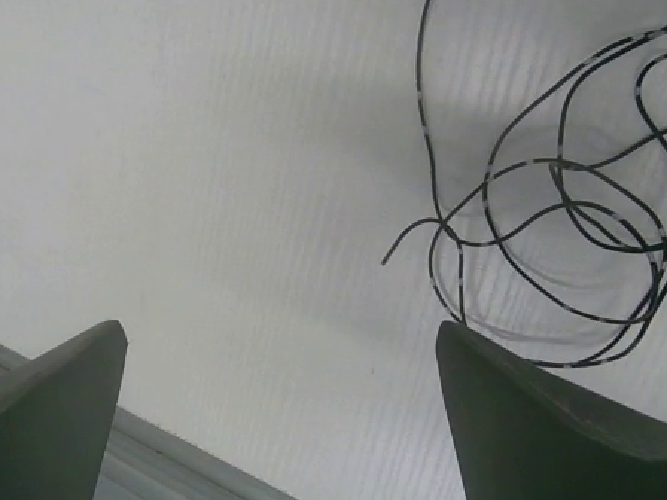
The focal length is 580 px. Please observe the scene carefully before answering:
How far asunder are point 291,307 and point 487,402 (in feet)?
0.49

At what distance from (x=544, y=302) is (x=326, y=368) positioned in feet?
0.32

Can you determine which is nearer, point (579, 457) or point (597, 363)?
point (579, 457)

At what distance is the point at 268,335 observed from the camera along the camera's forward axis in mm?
267

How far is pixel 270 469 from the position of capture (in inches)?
11.35

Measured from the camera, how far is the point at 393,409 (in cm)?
25.2

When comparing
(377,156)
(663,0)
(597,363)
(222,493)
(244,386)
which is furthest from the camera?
(222,493)

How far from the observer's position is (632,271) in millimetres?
204

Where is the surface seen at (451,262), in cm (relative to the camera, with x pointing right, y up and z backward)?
(4.5, -0.5, -22.6)

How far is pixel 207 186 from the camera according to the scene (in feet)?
0.85

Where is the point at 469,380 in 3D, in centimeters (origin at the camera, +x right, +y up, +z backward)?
(2.9, -2.8, -12.6)

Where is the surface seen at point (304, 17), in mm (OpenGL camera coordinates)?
(-11, 88, -223)

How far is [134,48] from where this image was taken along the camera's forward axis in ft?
0.83

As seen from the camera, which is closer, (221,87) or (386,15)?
(386,15)

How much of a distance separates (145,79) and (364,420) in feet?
0.59

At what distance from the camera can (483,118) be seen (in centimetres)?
20.9

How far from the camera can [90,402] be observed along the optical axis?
0.394ft

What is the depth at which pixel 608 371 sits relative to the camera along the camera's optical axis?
0.21m

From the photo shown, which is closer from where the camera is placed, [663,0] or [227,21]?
[663,0]

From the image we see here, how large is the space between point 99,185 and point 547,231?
206 mm

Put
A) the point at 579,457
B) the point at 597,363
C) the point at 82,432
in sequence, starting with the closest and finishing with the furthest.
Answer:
the point at 579,457
the point at 82,432
the point at 597,363

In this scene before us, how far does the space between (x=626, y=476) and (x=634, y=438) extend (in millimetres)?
10

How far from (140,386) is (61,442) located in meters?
0.21
